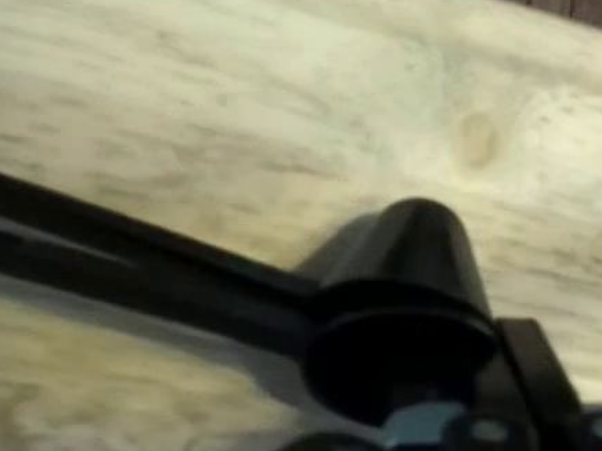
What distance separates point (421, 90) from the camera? 19.6 centimetres.
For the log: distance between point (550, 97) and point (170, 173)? 7.8 centimetres.
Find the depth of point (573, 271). 19.8 centimetres.
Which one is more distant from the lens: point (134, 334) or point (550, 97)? Point (550, 97).
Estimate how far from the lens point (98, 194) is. 17.8 centimetres.
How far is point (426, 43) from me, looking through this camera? 19.9 centimetres.
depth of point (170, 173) 18.2 centimetres.
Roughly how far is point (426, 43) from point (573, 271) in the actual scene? 5.3 centimetres.
